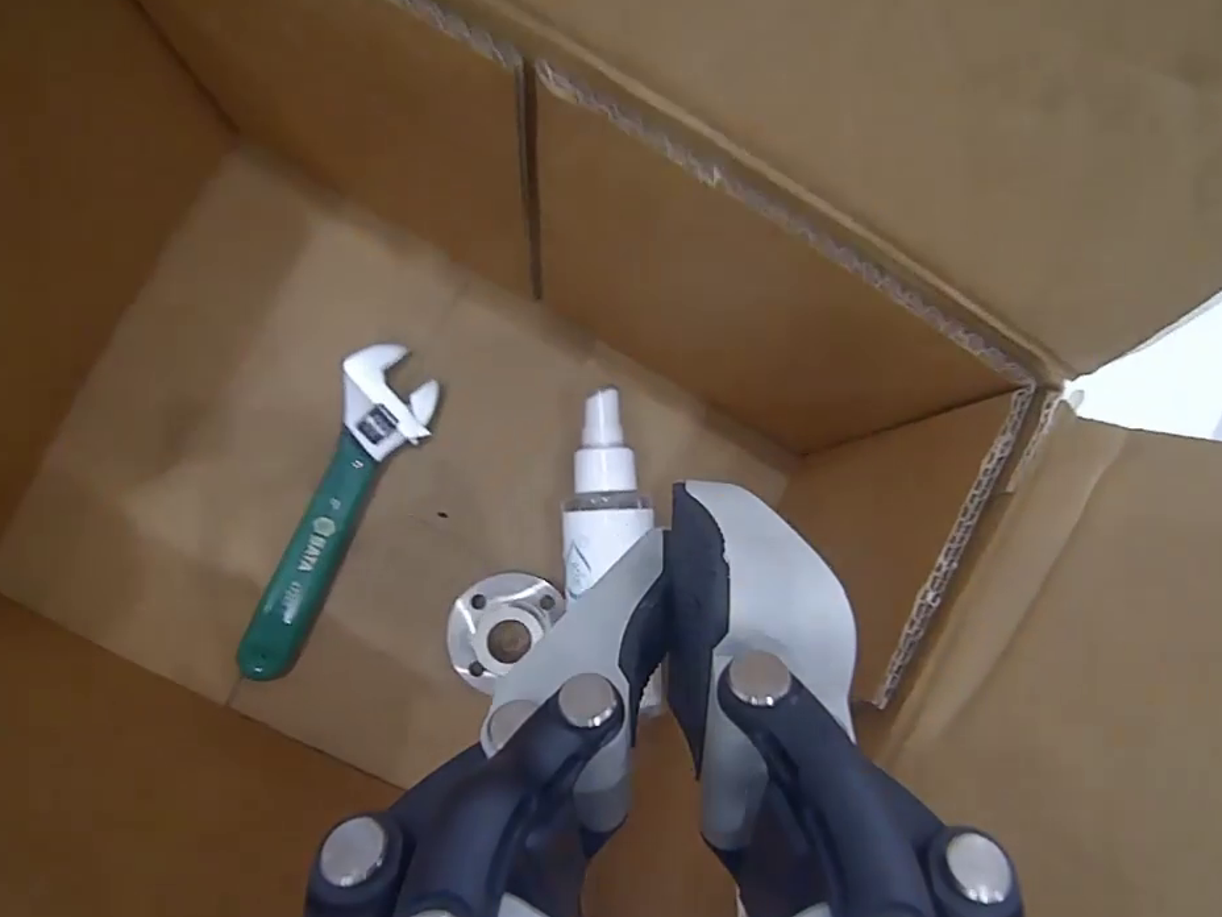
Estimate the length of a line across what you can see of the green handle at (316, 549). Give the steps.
Actual span ~ 10.8 cm
Edge pixels: (255, 678), (364, 450)
Span in the image = sqrt((364 - 255)**2 + (678 - 450)**2) = 253 px
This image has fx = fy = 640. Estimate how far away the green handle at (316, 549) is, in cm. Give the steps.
Depth = focal length * actual span / span in the image = 640 * 10.8 / 253 = 27.3 cm
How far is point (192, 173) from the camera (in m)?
0.255
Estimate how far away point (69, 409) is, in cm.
25.6
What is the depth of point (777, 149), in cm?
13.9
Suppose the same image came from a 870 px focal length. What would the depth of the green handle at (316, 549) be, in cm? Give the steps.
Depth = focal length * actual span / span in the image = 870 * 10.8 / 253 = 37.1 cm
